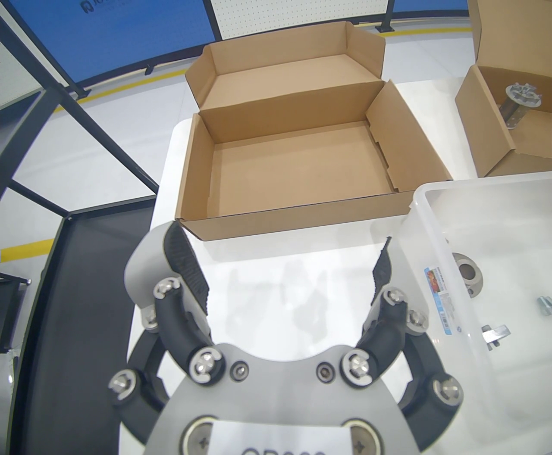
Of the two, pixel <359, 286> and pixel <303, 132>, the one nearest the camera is pixel <359, 286>.
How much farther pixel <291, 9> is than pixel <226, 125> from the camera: 102.8 centimeters.
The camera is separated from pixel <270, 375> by 6.3 centimeters.
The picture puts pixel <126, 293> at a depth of 44.4 centimeters.
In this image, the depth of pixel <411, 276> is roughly 9.6 centimeters.
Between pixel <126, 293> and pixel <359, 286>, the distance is 47.4 centimeters.
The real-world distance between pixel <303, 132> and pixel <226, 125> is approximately 13.7 centimeters.
